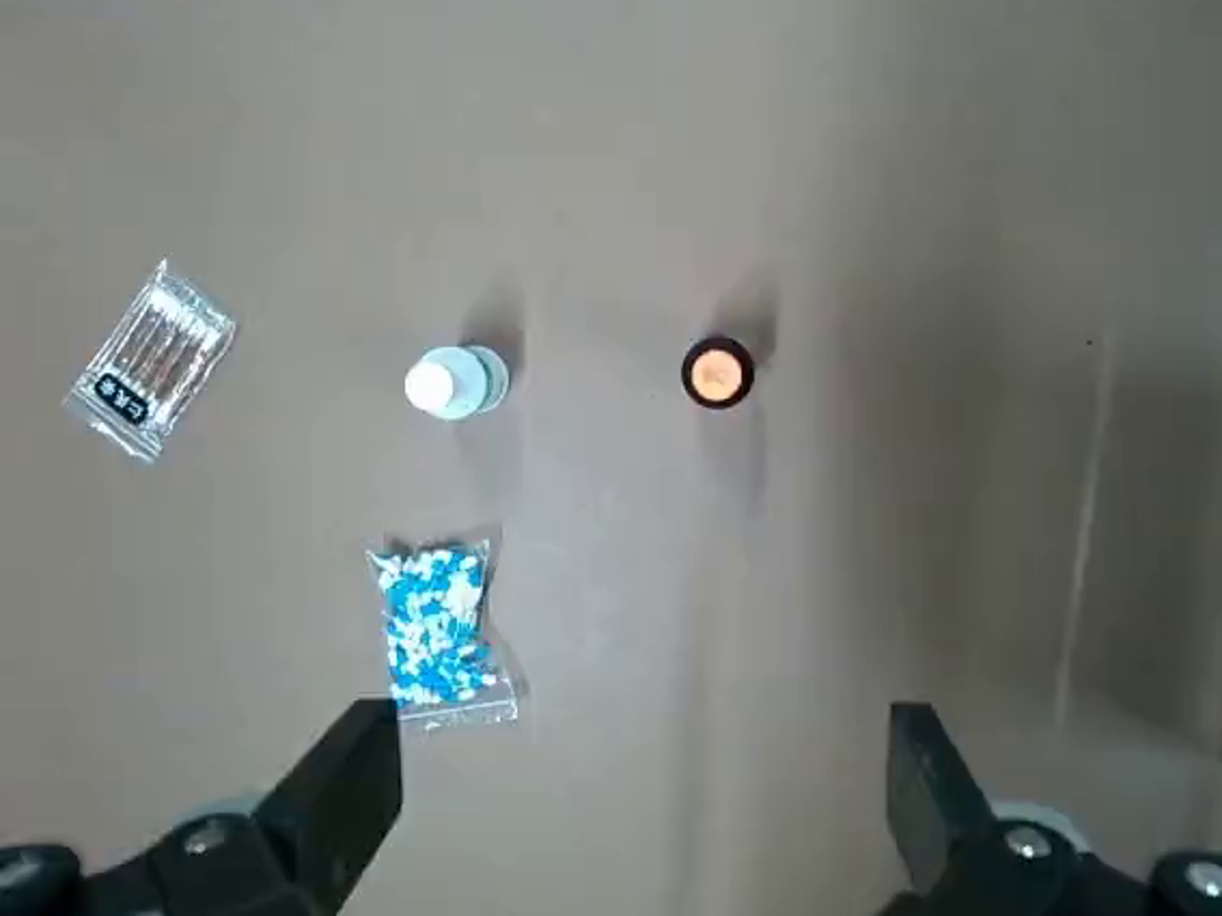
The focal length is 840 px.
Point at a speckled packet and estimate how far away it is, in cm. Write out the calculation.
Pixel: (141, 380)
Endpoints: (106, 434), (204, 297)
Apparent size = √((204 − 106)² + (434 − 297)²) = 168 px
True size ≈ 12.7 cm
Distance = focal length × true size ÷ apparent size = 840 × 12.7 ÷ 168 = 63.5 cm
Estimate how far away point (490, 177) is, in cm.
57.3
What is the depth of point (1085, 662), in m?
0.588
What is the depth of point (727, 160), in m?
0.564
